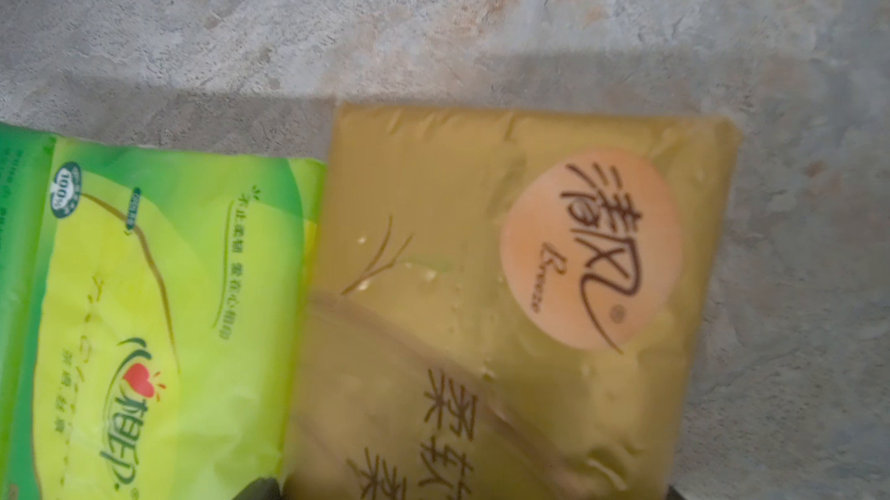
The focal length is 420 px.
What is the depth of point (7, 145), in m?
0.14
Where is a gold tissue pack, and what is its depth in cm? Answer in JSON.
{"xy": [518, 236], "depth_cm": 7.6}
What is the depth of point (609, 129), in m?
0.08
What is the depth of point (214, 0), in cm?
19.9
